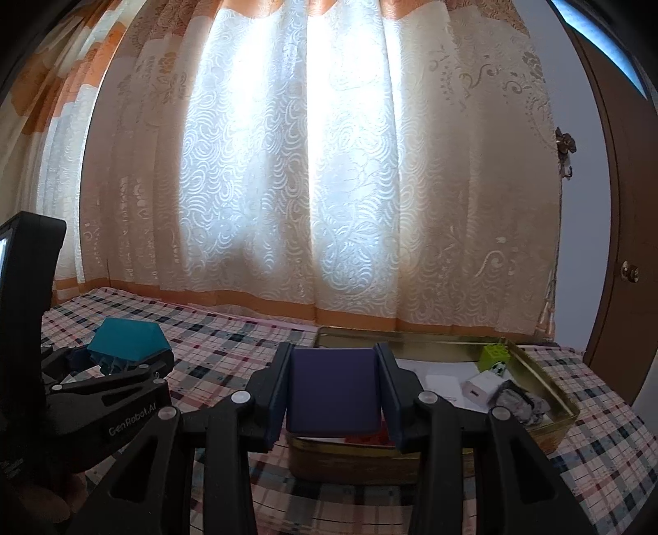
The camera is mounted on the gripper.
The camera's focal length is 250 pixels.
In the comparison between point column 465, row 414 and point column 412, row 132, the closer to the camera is point column 465, row 414.
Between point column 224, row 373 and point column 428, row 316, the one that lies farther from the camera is point column 428, row 316.
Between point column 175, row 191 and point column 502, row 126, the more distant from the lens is point column 175, row 191.
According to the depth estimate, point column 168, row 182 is 38.9 centimeters from the camera.
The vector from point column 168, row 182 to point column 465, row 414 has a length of 54.1 centimeters.
